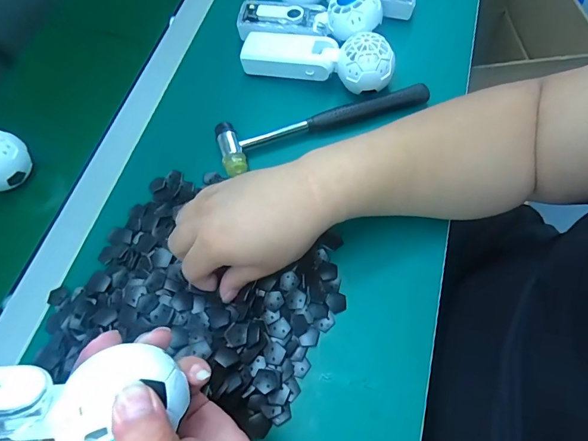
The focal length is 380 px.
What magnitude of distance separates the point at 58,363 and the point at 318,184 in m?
0.269

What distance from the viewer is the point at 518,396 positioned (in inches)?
10.75

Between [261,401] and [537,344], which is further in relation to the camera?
[261,401]

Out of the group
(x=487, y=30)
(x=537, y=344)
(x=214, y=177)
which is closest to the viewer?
(x=537, y=344)

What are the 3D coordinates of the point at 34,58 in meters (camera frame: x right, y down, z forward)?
(-0.702, -0.442, 1.098)

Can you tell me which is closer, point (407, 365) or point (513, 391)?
point (513, 391)

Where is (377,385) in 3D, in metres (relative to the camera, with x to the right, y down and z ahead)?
(0.071, 0.140, 0.320)

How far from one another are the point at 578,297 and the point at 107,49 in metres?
1.238

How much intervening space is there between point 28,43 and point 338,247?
3.699 feet

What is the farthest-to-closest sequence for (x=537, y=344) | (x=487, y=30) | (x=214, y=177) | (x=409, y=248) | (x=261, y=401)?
(x=487, y=30) → (x=214, y=177) → (x=409, y=248) → (x=261, y=401) → (x=537, y=344)

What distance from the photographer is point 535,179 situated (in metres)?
0.326

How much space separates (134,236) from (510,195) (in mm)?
358

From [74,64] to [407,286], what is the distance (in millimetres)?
1162

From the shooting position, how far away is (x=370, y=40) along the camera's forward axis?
0.395m

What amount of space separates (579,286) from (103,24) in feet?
3.934

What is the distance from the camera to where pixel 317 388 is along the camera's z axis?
324 mm

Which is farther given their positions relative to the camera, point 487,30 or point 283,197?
point 487,30

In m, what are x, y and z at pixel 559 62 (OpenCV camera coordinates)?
(0.469, -0.279, 0.644)

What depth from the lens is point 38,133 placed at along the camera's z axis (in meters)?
1.251

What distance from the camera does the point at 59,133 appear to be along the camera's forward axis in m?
1.277

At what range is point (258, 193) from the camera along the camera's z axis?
1.003 ft

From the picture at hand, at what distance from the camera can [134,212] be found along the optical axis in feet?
1.326

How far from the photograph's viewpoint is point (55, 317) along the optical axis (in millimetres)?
367
